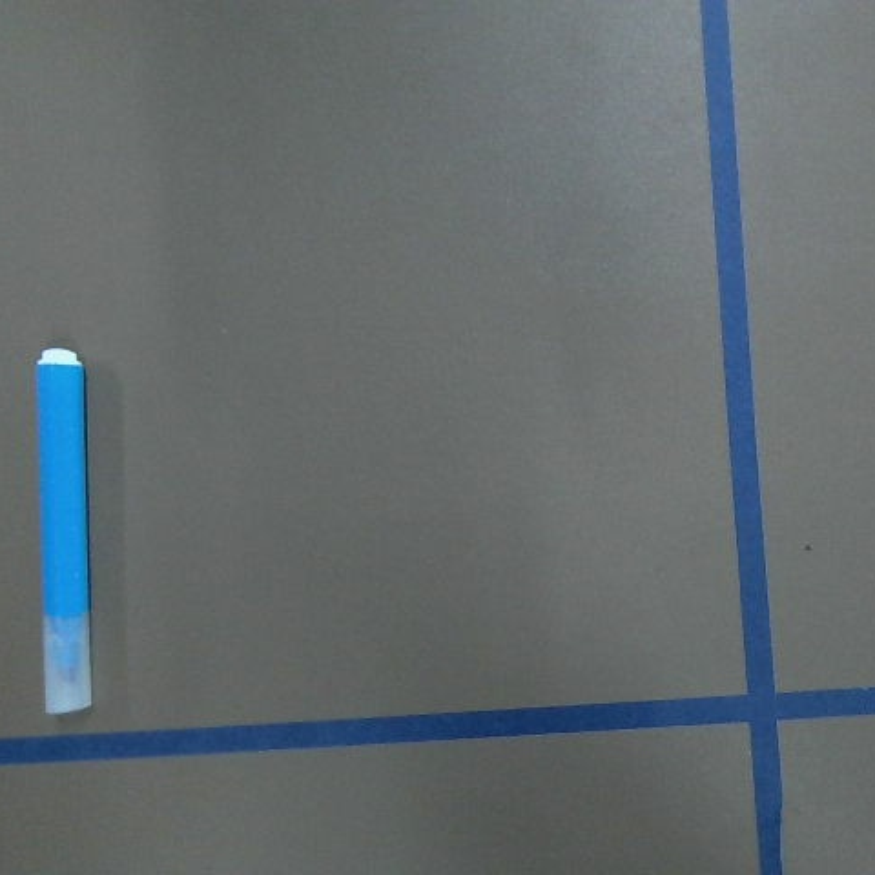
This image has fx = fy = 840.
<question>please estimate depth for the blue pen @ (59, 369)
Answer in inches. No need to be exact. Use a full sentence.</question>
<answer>From the lens, the blue pen @ (59, 369) is about 12 in away.</answer>
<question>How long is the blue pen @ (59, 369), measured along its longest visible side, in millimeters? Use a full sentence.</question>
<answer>In the real world, the longest dimension of the blue pen @ (59, 369) is about 134 mm.</answer>
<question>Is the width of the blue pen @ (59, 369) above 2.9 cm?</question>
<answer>No.</answer>
